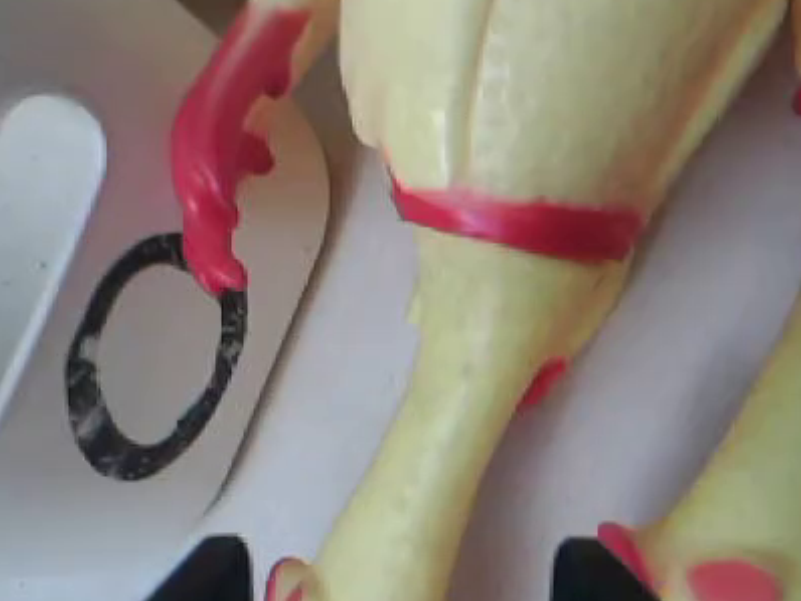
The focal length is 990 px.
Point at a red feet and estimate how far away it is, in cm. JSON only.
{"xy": [216, 151], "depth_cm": 18.8}
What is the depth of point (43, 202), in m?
0.22
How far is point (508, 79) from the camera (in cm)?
17.3
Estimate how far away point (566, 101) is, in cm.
17.3
